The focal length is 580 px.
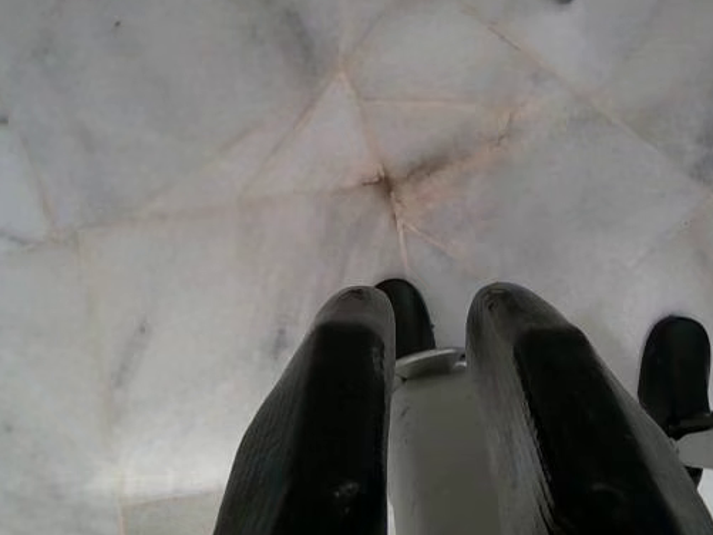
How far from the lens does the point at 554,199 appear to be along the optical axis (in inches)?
25.79

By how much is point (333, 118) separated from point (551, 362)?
0.640 meters

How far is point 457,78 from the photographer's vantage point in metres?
0.668

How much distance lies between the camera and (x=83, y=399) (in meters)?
0.695

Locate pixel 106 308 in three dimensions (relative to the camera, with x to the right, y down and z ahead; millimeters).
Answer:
(-293, 47, 695)

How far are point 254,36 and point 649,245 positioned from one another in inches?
20.57

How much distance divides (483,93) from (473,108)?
0.022 metres

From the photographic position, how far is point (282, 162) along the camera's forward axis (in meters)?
0.682

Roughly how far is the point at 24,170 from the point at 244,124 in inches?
10.53

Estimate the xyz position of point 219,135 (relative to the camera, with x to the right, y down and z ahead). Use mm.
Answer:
(-159, -155, 688)

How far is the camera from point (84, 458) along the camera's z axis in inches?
27.32

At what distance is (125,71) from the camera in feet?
2.292

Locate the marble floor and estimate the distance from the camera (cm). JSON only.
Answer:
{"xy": [187, 138], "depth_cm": 69.1}

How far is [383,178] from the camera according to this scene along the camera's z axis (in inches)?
26.43

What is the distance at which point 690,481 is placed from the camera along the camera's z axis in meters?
0.063
